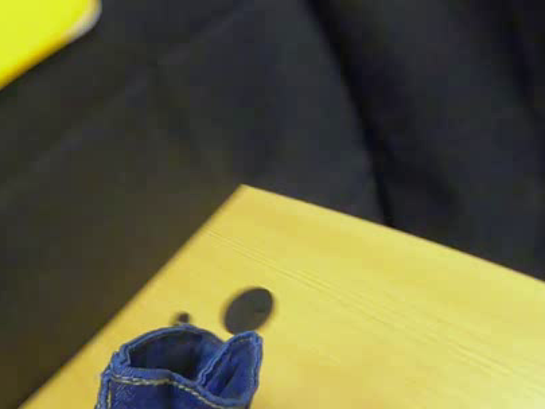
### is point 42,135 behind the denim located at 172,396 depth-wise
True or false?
true

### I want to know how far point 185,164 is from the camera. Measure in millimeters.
approx. 484 mm

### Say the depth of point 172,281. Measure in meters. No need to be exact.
approx. 0.49 m

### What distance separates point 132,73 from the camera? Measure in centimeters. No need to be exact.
approx. 38 cm

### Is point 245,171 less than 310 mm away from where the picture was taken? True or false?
false

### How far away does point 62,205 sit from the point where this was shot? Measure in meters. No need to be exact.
approx. 0.36 m

